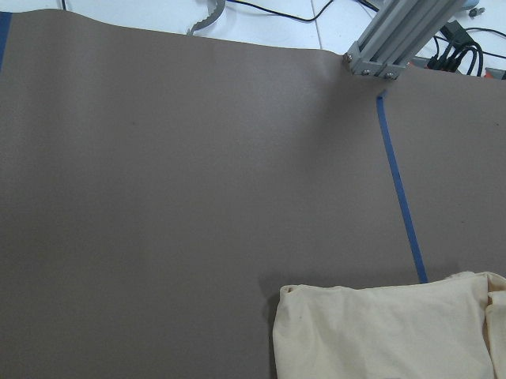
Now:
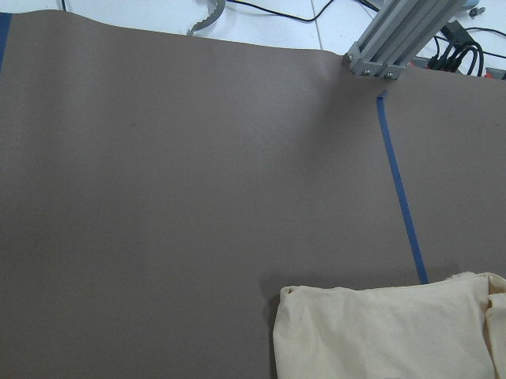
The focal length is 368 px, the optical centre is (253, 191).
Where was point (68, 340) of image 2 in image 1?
[68, 339]
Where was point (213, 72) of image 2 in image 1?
[213, 71]
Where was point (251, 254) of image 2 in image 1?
[250, 253]
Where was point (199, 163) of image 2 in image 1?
[199, 162]
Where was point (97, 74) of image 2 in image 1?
[97, 73]
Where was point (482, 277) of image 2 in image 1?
[481, 276]
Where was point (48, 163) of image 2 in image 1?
[48, 161]
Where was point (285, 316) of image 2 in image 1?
[285, 315]
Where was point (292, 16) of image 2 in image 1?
[292, 16]
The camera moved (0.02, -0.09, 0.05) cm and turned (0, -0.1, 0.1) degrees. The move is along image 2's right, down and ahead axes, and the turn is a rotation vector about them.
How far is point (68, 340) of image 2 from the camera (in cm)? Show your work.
Same point in image 1: (68, 339)
Lens distortion: small
Without the rotation = (68, 339) rotated by (0, 0.1, -0.1) degrees = (69, 339)
Parallax in x = 69 - 68 = 1 px, too small to triangulate
Estimated depth ~ 26.0 cm
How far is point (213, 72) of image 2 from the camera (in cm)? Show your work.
Same point in image 1: (213, 71)
Lens distortion: small
Without the rotation = (213, 71) rotated by (0, 0.1, -0.1) degrees = (213, 71)
Parallax in y = 71 - 72 = -1 px, too small to triangulate
Estimated depth ~ 38.6 cm
